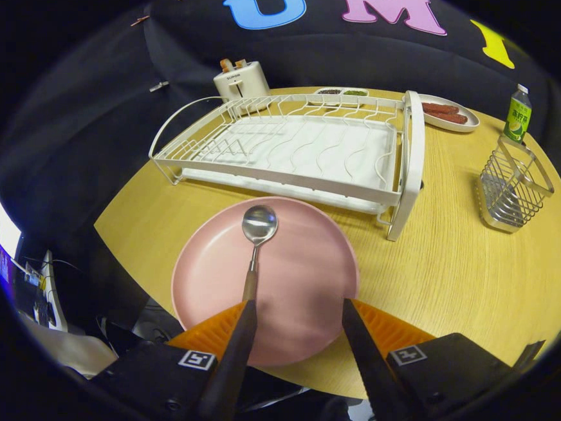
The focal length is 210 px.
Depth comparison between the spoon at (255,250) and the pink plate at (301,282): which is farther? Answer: The spoon is the more distant one.
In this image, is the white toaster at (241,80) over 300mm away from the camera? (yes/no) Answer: Yes
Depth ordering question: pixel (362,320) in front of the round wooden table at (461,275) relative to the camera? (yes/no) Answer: Yes
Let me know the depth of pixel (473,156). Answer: 25.6cm, roughly.
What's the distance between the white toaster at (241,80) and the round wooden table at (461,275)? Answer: The distance is about 59.9cm.
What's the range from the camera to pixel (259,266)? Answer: I'd say 21.7cm.
